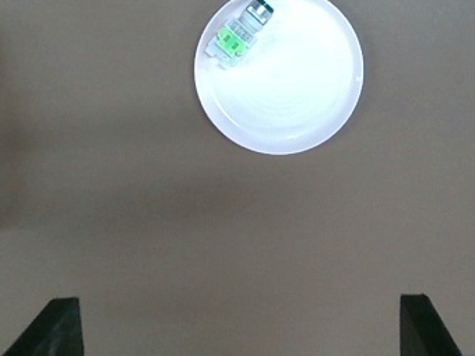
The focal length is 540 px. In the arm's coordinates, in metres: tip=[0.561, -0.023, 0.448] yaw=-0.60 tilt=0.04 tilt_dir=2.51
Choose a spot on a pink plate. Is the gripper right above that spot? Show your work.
Pink plate: at (296, 99)
Spot straight below the gripper: (279, 117)
Offset right in the picture ≈ 0.020 m
Offset up in the picture ≈ 0.019 m
Picture right, in the arm's axes = (cos(yaw), sin(yaw)) = (cos(-0.60), sin(-0.60)) = (0.825, -0.565)
Picture up, in the arm's axes = (-sin(yaw), cos(yaw)) = (0.565, 0.825)
Move = offset right × picture right + offset up × picture up = 0.020 × (0.825, -0.565) + 0.019 × (0.565, 0.825) = (0.027, 0.004) m
Target = tip + move = (0.561, -0.023) + (0.027, 0.004) = (0.588, -0.019) m
Distance to move = √(0.027² + 0.004²) = 0.027 m
Lined up (within 0.02 m)? 0.027 ≥ 0.02, so no
